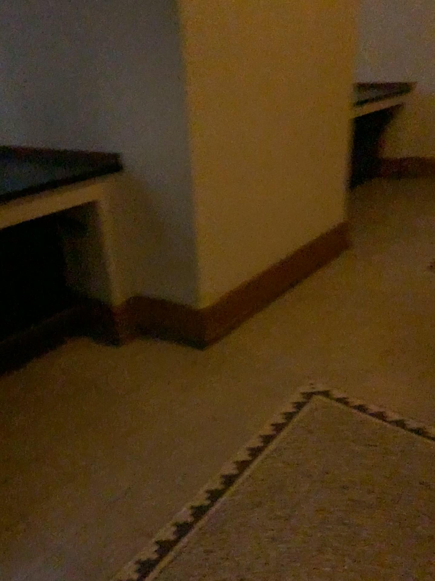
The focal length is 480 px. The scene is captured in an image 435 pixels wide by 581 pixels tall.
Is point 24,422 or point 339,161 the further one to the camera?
point 339,161

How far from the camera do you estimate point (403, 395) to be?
6.81 ft

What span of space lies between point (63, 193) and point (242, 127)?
906 millimetres

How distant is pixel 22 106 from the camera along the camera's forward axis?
2.46 m

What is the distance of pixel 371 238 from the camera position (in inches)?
148

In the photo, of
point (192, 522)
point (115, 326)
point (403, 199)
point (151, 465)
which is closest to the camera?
point (192, 522)

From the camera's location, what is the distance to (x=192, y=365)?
2.35m

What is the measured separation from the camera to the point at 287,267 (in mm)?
3031

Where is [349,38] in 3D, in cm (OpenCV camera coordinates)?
(83, -153, 302)

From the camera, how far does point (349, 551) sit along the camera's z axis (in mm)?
1438

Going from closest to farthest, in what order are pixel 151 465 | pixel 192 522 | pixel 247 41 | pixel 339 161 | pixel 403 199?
pixel 192 522, pixel 151 465, pixel 247 41, pixel 339 161, pixel 403 199

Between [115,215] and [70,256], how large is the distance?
1.09 feet

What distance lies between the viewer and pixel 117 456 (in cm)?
183

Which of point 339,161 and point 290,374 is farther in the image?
point 339,161

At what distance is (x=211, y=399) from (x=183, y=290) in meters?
0.58

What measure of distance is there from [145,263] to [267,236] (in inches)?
29.8

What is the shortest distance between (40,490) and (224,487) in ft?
2.12

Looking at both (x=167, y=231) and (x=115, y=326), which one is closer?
(x=167, y=231)

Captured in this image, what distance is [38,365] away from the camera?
7.89 feet

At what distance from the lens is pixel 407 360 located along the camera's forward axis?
2.29m

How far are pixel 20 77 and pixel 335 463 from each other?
2.26 metres

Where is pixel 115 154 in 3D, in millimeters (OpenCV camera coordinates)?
(-477, -612, 2287)

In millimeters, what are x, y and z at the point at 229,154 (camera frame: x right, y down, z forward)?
(59, -622, 2324)
